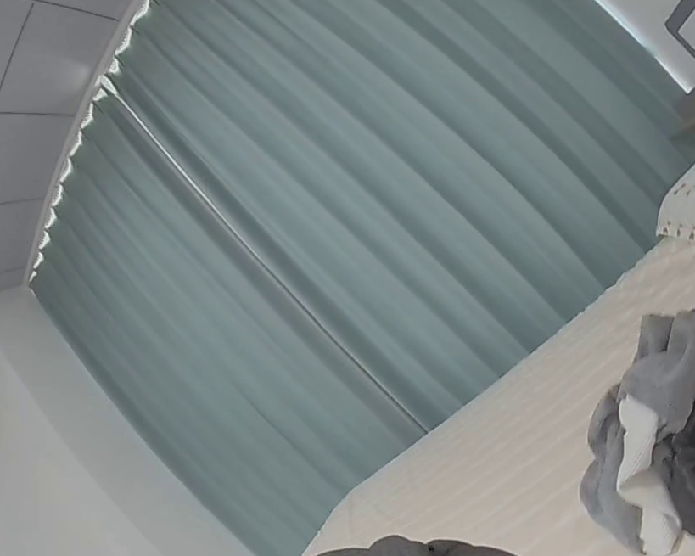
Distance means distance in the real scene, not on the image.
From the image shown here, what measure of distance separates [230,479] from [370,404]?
115.9 cm

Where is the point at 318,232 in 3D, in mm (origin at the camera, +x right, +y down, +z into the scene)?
(-126, -198, 1932)

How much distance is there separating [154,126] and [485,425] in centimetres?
213.9

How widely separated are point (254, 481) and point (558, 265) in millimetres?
2039

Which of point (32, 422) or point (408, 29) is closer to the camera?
point (408, 29)

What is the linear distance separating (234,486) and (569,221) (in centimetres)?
234.5

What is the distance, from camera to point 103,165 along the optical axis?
2431mm

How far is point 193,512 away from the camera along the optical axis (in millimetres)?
2569

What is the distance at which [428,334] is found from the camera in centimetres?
180.6

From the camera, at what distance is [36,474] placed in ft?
7.910

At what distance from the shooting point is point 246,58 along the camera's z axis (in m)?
1.926

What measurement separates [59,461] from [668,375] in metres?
3.184

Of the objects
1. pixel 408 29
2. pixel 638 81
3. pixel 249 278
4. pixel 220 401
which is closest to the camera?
pixel 638 81

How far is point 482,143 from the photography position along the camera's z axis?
1584 millimetres

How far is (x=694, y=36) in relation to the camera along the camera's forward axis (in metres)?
0.885

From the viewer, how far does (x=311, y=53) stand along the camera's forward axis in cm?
179.8

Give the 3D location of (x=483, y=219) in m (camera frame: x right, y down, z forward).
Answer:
(0.510, -0.231, 1.629)

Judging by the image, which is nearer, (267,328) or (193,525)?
(267,328)

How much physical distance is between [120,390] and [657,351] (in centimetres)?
306.8

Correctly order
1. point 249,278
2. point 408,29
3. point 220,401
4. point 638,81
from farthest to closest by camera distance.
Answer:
point 220,401 > point 249,278 > point 408,29 > point 638,81

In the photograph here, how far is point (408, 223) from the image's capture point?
5.765ft

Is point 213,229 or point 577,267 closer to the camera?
point 577,267

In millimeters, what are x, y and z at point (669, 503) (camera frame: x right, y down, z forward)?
(297, 205, 305)
